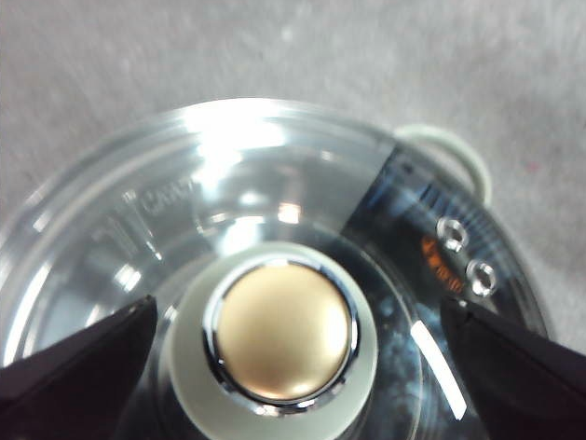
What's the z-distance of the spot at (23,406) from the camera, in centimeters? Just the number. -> 7.7
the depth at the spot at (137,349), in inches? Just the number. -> 4.6
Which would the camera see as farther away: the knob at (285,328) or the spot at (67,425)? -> knob at (285,328)
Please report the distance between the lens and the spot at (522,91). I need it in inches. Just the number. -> 16.9
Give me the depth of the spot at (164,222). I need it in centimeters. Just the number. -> 23.9
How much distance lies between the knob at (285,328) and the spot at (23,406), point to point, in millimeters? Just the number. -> 68
